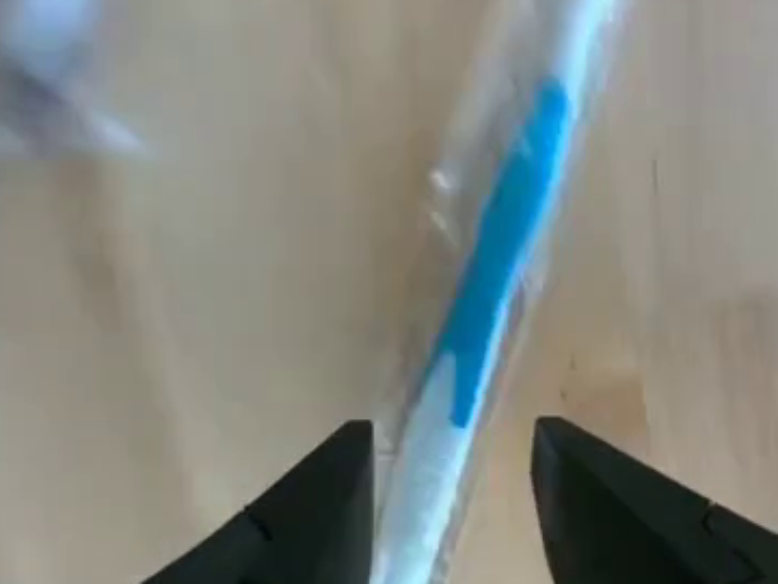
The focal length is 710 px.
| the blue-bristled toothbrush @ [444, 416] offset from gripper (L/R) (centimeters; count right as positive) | -0.2 |
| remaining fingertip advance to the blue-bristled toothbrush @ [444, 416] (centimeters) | 2.6 |
